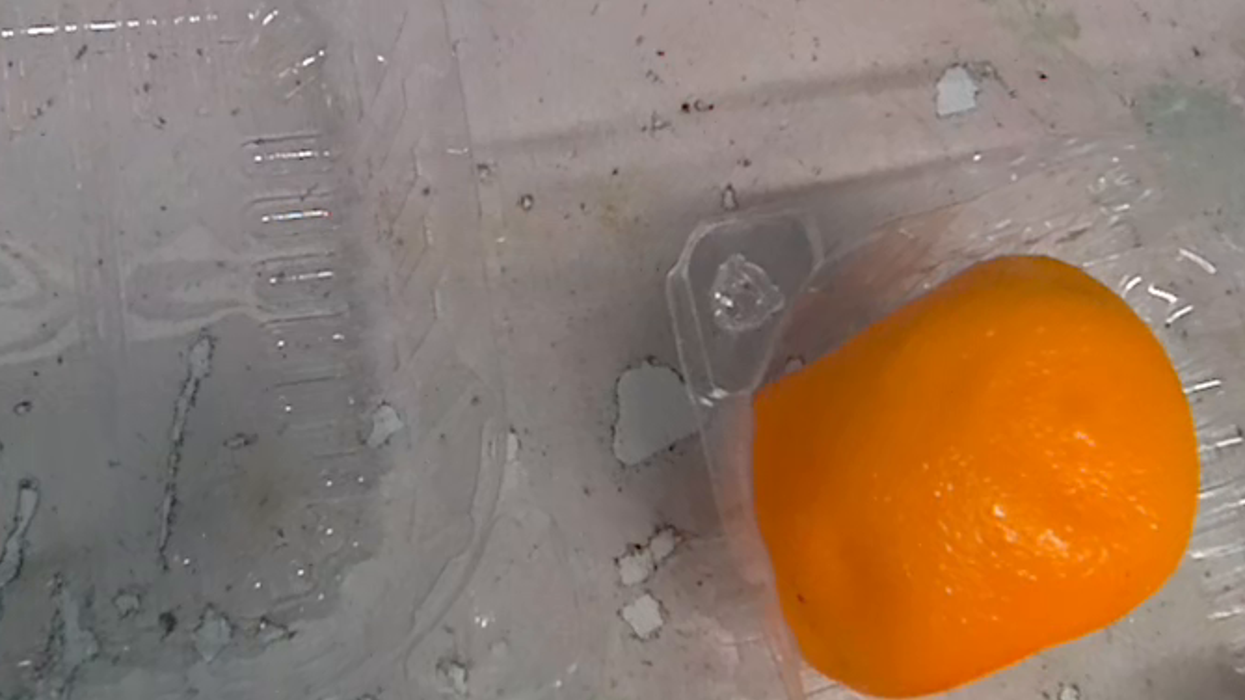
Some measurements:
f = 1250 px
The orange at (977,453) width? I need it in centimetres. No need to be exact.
My estimate is 7 cm.
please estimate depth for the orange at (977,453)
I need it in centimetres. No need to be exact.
19 cm.
